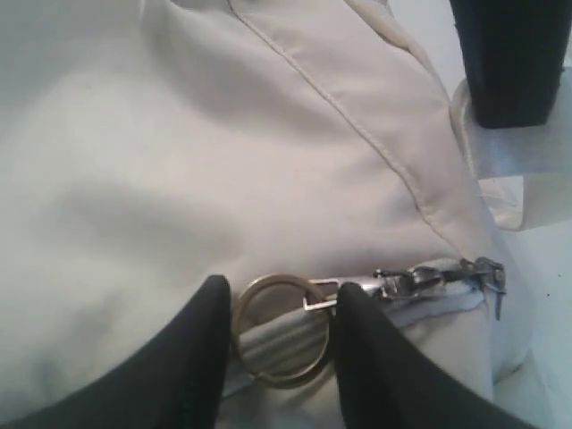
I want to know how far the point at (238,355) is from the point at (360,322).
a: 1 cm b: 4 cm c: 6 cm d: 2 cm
b: 4 cm
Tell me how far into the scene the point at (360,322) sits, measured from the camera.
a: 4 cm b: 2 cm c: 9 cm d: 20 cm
c: 9 cm
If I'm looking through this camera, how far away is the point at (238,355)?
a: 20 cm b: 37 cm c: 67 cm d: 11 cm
d: 11 cm
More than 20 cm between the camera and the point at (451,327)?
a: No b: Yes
a: No
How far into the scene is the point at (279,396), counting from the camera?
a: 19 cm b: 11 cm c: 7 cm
b: 11 cm
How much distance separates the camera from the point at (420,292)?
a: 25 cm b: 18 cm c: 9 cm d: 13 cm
d: 13 cm
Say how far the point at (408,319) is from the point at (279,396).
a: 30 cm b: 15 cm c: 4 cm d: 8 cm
c: 4 cm
